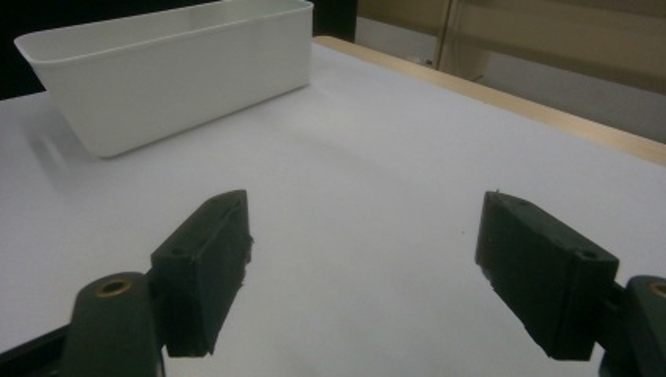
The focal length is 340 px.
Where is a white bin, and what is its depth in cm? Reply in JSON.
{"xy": [148, 74], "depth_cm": 30.0}
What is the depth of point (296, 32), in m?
0.382
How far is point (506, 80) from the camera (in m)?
2.017
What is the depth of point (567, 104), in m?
1.794
